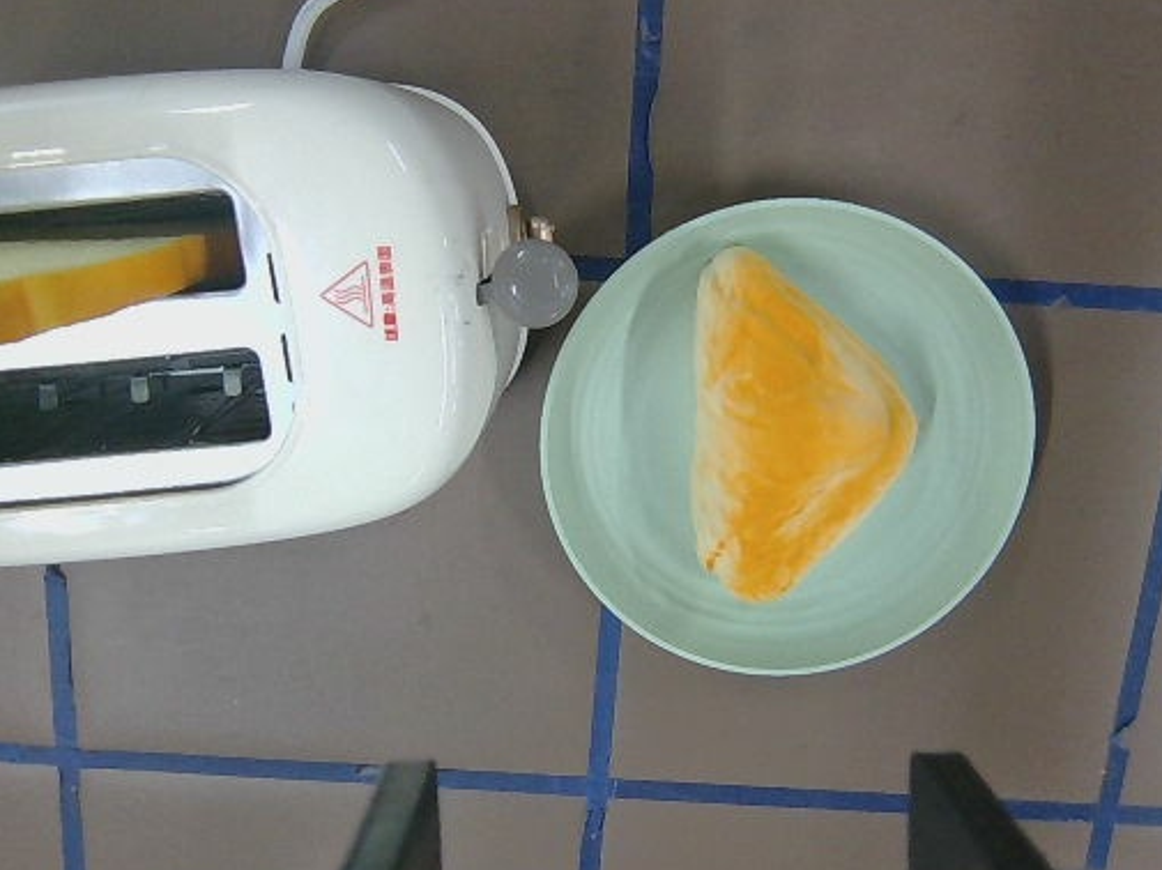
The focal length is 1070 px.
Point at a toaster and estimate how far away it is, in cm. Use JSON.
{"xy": [302, 394], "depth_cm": 29.2}
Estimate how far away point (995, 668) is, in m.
0.478
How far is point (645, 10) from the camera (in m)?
0.415
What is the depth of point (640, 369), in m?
0.443
